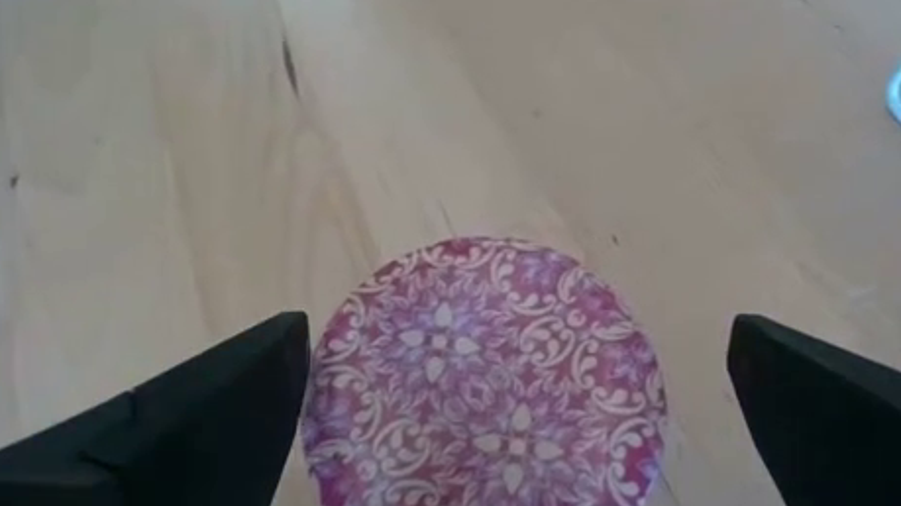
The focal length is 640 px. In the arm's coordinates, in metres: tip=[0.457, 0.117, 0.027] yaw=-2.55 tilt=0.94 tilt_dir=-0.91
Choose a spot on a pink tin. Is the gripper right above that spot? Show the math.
Pink tin: pixel (485, 404)
Where the gripper would land: (528, 344)
Error right in the picture ≈ -0.007 m
Error up in the picture ≈ -0.011 m
Picture right, in the arm's axes = (cos(yaw), sin(yaw)) = (cos(-2.55), sin(-2.55)) = (-0.830, -0.558)
Picture up, in the arm's axes = (-sin(yaw), cos(yaw)) = (0.558, -0.830)
Move = error right × picture right + error up × picture up = -0.007 × (-0.830, -0.558) + (-0.011) × (0.558, -0.830) = (0.000, 0.013) m
New position = tip + move = (0.457, 0.117) + (0.000, 0.013) = (0.457, 0.130) m
Length of the move = √(0.000² + 0.013²) = 0.013 m
Lined up (within 0.02 m)? 0.013 < 0.02, so yes
